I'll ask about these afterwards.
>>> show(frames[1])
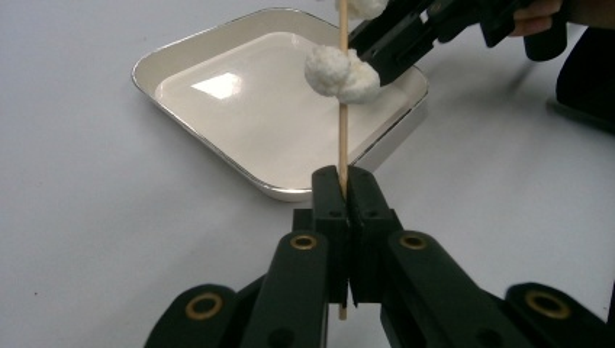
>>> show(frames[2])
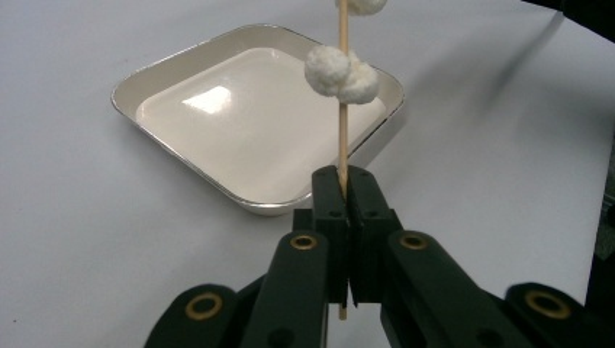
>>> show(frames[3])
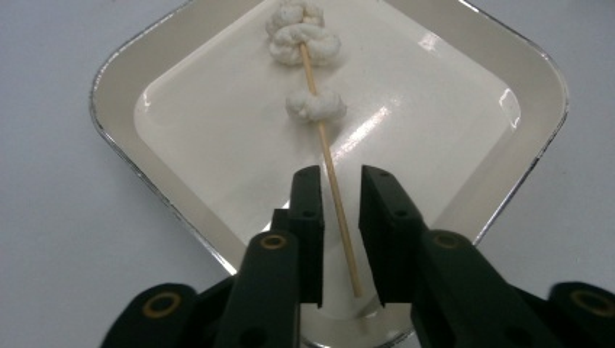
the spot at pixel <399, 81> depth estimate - 14.5 cm
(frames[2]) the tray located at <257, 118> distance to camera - 21.1 cm
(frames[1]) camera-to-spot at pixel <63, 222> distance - 14.2 cm
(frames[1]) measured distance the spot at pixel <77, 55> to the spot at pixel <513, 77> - 33.8 cm
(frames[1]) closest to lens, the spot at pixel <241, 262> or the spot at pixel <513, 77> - The spot at pixel <241, 262>
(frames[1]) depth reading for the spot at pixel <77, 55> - 22.3 cm
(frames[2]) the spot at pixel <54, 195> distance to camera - 16.2 cm
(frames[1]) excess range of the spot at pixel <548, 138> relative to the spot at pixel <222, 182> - 4.9 cm
